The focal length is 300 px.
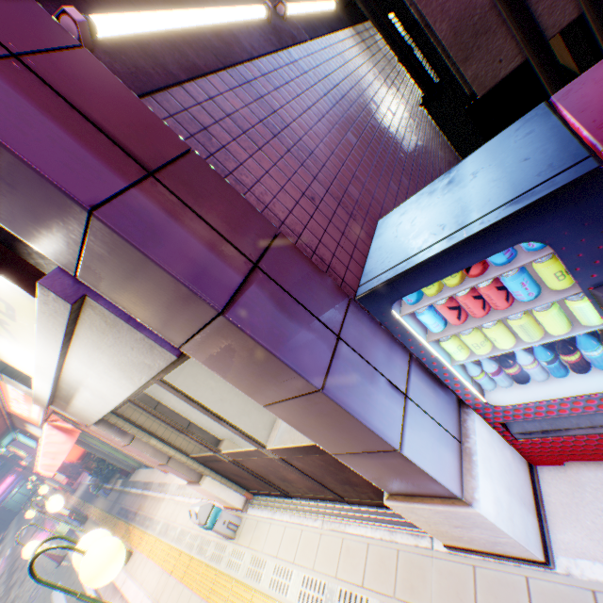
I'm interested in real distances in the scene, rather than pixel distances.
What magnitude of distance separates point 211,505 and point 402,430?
159 inches

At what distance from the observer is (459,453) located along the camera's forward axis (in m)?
1.92

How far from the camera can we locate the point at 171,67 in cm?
180

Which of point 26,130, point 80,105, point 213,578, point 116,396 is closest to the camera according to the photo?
point 26,130

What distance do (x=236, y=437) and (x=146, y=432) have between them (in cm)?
156

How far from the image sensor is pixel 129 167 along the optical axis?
1.24 m

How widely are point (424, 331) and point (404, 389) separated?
0.41m

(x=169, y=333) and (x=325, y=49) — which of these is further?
(x=325, y=49)

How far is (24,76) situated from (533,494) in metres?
3.64

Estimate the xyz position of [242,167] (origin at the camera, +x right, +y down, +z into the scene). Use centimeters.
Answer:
(-37, -83, 187)

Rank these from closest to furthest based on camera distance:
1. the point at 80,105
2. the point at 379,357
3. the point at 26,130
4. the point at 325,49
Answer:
the point at 26,130 < the point at 80,105 < the point at 379,357 < the point at 325,49

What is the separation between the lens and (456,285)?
1629 millimetres

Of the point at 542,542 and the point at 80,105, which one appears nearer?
the point at 80,105

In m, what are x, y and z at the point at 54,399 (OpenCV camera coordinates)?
(-2.93, 1.17, 3.57)

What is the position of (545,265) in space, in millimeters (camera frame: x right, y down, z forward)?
(1143, -170, 1409)

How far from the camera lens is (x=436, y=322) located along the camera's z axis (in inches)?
73.5

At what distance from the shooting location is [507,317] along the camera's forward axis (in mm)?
1698

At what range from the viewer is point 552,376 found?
1.88 m

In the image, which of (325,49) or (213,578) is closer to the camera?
(325,49)

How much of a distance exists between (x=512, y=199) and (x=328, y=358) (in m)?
1.05

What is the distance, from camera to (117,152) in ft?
4.05

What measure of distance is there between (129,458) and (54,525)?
1343 cm

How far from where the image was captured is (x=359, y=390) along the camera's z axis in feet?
5.16
